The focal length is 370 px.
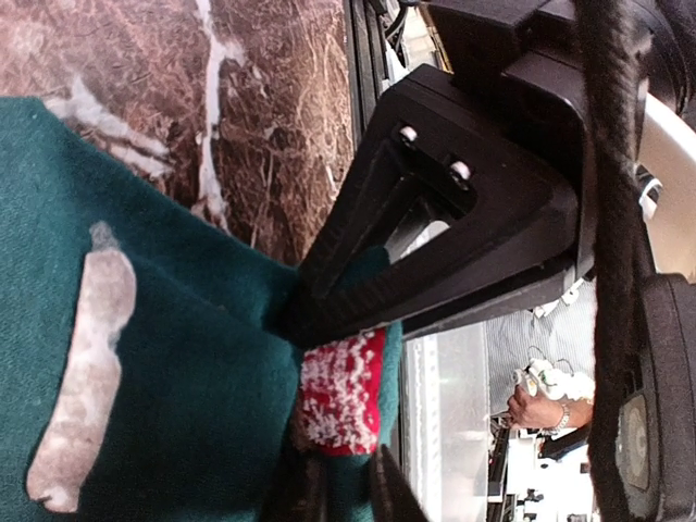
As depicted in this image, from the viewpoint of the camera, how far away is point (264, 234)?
0.370 ft

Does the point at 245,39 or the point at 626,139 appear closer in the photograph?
the point at 626,139

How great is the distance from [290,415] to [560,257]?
0.079 meters

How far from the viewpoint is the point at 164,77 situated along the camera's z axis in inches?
3.19

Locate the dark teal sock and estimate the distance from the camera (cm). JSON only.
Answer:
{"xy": [164, 360], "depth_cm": 6.3}

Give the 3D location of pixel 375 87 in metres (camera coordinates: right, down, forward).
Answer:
(0.026, -0.123, 0.243)

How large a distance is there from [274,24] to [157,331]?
0.132 meters

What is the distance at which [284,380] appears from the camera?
0.085m

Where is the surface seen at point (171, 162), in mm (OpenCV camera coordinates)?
(-41, -24, 82)

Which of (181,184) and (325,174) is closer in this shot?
(181,184)

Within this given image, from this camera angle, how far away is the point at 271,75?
126mm

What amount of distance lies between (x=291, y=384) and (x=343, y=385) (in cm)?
1.3

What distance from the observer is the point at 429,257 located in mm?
80

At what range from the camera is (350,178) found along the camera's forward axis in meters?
0.099

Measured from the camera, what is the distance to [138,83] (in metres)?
0.073

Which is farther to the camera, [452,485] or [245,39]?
[452,485]

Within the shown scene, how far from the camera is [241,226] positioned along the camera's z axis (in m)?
0.104

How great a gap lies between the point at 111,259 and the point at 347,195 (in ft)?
0.202
